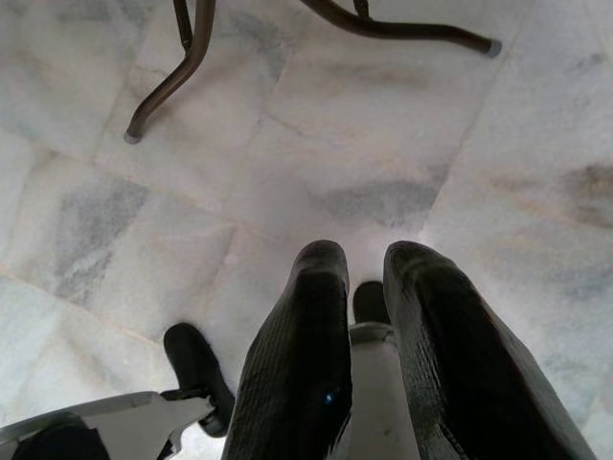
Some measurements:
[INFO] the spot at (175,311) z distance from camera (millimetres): 679
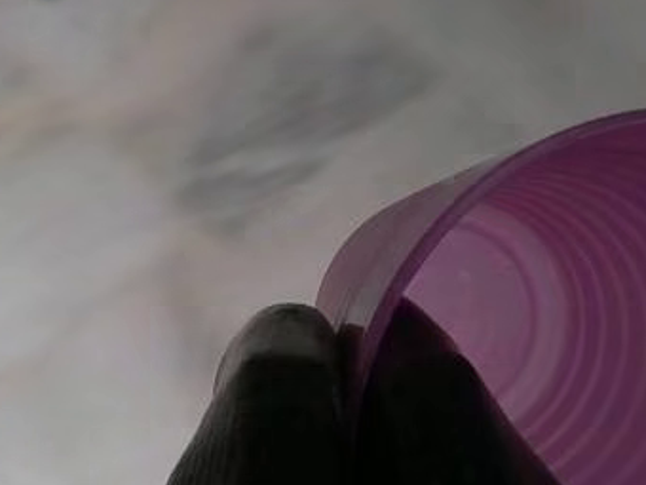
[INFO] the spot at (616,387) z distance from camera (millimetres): 146
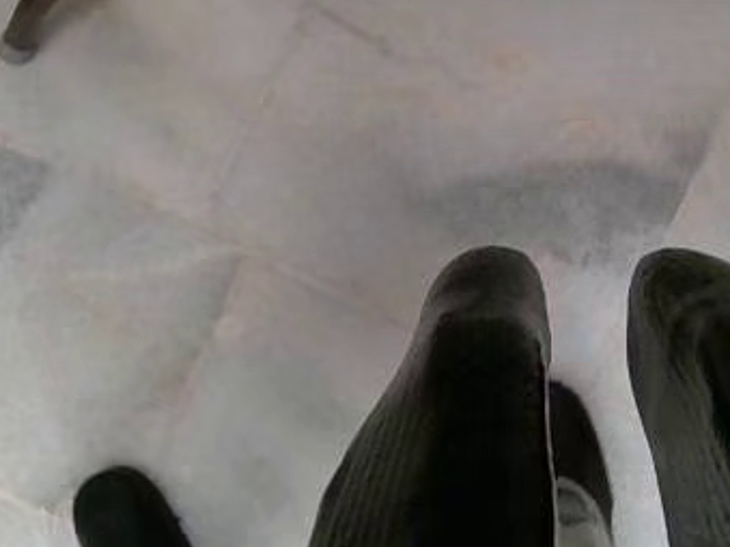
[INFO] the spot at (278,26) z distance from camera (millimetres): 703
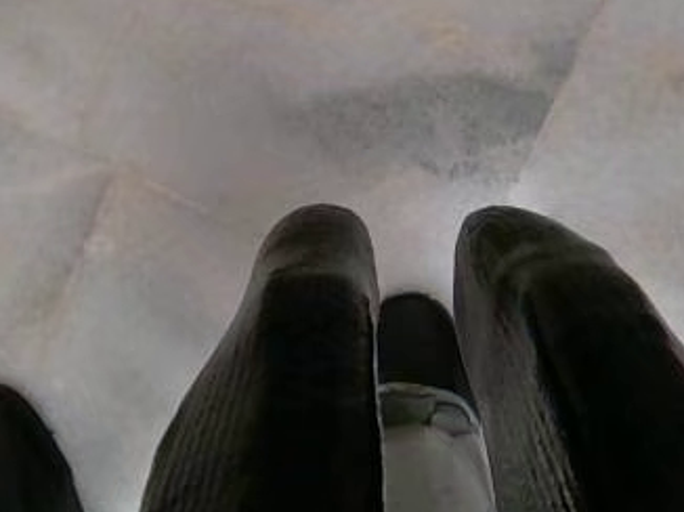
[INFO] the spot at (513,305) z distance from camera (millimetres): 76
